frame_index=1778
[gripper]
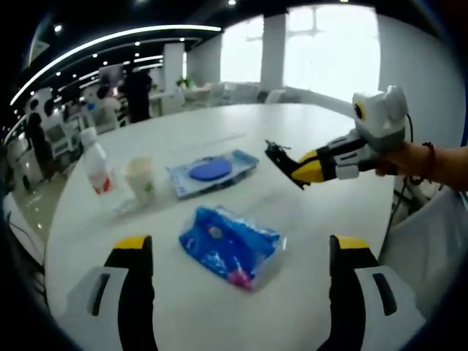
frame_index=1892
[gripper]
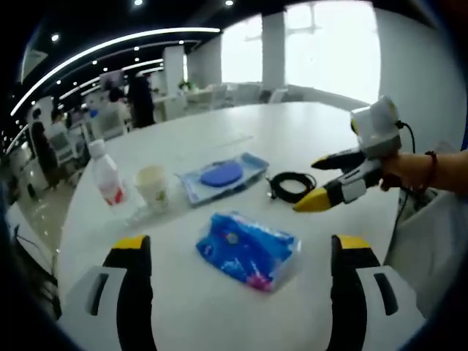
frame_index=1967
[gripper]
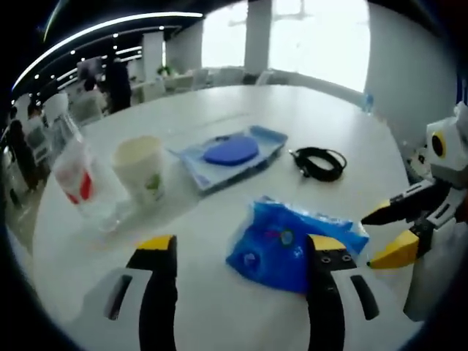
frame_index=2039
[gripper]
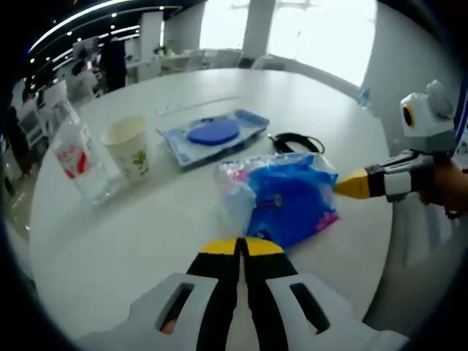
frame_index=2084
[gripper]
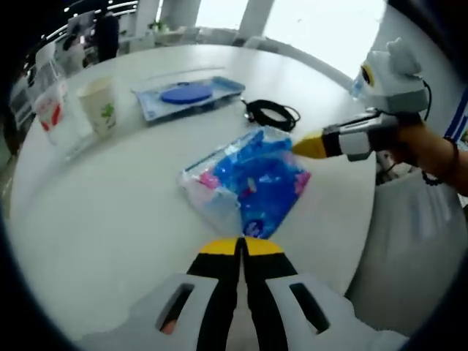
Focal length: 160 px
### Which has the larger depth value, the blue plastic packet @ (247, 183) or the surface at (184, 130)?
the surface at (184, 130)

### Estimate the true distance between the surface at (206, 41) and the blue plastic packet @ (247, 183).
about 2.737 metres

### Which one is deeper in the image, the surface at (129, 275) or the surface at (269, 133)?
the surface at (269, 133)

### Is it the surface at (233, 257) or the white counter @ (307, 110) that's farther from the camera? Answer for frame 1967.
the white counter @ (307, 110)

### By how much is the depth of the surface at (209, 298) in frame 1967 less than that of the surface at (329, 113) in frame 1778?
1.237 metres

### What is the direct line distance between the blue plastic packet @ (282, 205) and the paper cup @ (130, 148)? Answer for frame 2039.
about 0.181 metres

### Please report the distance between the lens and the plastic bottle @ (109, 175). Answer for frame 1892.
about 0.190 metres

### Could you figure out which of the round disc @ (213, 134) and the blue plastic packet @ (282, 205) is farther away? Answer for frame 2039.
the round disc

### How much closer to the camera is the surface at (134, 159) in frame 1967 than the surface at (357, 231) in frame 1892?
0.066 metres

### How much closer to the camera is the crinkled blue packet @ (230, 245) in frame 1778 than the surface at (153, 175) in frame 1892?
0.079 metres

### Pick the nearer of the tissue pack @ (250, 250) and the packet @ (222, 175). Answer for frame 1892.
the tissue pack

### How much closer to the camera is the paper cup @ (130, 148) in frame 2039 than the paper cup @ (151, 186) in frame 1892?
0.086 metres

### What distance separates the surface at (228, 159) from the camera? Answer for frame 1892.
about 0.442 metres

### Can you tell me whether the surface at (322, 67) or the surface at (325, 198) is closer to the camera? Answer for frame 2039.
the surface at (325, 198)

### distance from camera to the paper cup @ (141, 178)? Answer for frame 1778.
about 0.234 metres

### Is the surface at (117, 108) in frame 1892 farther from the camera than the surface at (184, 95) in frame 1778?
no

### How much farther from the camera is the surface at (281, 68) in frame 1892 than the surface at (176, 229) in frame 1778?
2.188 metres

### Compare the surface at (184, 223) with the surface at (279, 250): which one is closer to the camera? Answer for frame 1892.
the surface at (279, 250)

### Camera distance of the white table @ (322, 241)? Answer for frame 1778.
about 0.215 metres

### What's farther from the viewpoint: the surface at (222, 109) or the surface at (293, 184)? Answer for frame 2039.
the surface at (222, 109)

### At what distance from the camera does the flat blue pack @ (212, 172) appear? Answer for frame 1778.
about 0.357 metres

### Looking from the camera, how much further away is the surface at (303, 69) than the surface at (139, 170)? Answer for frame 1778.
about 1.862 metres

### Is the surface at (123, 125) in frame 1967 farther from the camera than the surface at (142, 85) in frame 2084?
yes

